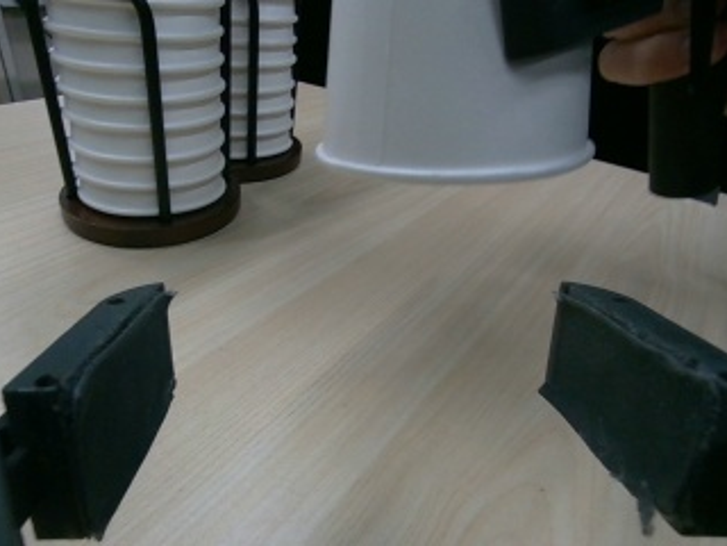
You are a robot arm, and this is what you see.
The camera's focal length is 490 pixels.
Prompt: Find the depth of the spot at <248, 249>. (in centimetres)
Response: 27.2 centimetres

Prompt: Range to the spot at <485, 399>? (in centimetres)
Response: 20.0 centimetres

Prompt: How far is the spot at <266, 210> to the spot at <569, 26>? (in centimetres)
Response: 22.7 centimetres

Prompt: Compute the norm of the vector from the spot at <232, 119> to the spot at <485, 399>. (in centimetres)
Response: 23.9 centimetres

Prompt: Estimate how far from the lens the spot at <569, 26> is. (in centimetres)
Response: 11.4 centimetres

Prompt: What is the depth value of the spot at <266, 210>? (in centimetres)
Response: 31.3 centimetres

Prompt: Determine the distance from the spot at <248, 249> to the spot at <403, 249>. (in centimetres)
Response: 8.9 centimetres

